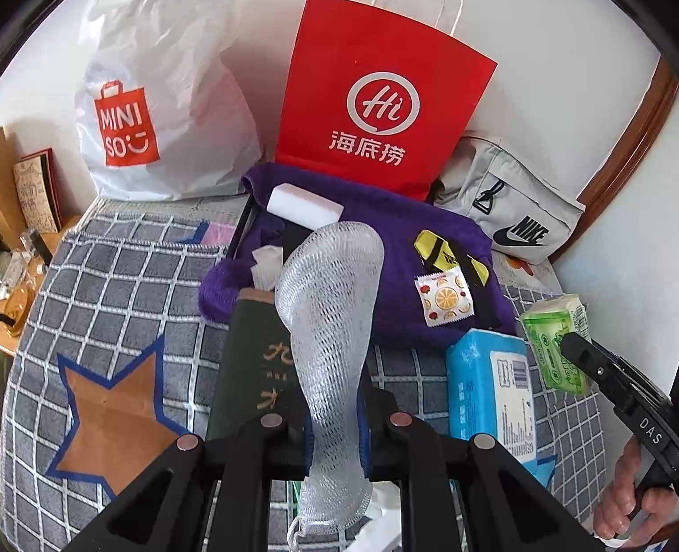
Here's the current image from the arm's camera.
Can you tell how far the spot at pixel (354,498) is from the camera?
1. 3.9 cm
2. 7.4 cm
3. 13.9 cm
2
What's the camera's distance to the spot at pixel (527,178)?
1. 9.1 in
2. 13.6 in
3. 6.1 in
2
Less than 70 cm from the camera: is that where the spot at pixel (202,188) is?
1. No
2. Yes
2
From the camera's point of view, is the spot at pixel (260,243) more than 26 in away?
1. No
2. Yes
1
